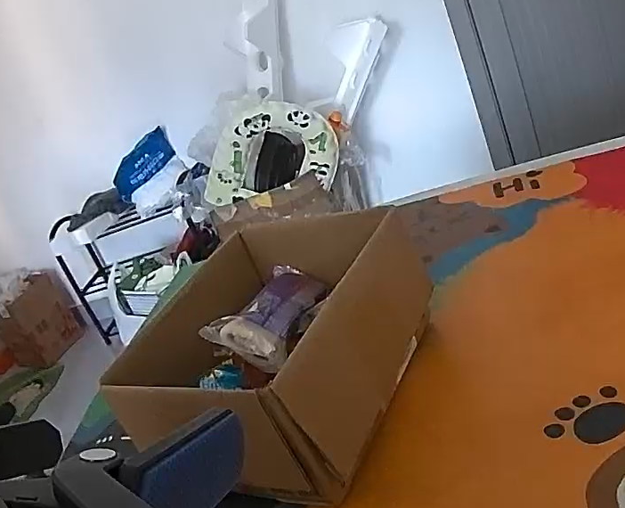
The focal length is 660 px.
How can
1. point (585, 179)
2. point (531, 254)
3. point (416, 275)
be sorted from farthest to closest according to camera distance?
point (585, 179) > point (531, 254) > point (416, 275)

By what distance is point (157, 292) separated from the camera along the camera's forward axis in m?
2.049

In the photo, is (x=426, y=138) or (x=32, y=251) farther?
(x=32, y=251)

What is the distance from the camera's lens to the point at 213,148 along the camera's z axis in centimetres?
197.0

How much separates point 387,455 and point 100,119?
7.238 feet

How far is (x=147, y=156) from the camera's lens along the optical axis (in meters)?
2.285

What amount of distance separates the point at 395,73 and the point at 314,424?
6.101ft

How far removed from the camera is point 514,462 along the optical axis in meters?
0.362

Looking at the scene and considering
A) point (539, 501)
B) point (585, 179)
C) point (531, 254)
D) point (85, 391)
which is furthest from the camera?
point (85, 391)

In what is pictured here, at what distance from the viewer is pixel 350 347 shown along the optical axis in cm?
40.5

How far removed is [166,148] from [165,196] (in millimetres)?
199

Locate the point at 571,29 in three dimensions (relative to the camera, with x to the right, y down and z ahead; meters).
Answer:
(0.793, -0.717, 1.909)

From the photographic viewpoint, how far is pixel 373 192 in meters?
2.304

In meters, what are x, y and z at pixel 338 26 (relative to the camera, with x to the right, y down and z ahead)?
(0.065, -0.720, 2.041)

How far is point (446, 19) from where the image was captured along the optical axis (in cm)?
197.1

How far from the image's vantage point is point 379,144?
2.205 metres

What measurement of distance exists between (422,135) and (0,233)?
184.8 cm

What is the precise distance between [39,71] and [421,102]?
1429 mm

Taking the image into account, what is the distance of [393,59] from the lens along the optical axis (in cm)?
206.3

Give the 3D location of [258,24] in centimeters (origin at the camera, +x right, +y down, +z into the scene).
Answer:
(-18.7, -70.8, 200.1)

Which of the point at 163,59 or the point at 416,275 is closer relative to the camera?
the point at 416,275

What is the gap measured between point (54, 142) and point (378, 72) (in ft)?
4.193

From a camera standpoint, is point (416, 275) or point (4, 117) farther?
point (4, 117)
